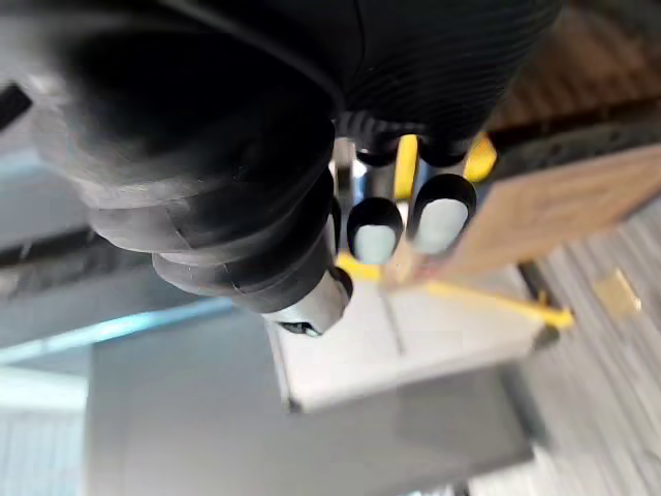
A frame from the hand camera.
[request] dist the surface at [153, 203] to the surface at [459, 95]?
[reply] It's about 7.1 centimeters.
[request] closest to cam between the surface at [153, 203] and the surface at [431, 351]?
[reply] The surface at [153, 203] is nearer the lens.
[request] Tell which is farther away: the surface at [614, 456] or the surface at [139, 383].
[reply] I think the surface at [139, 383].
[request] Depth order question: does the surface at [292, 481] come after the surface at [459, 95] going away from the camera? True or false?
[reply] true
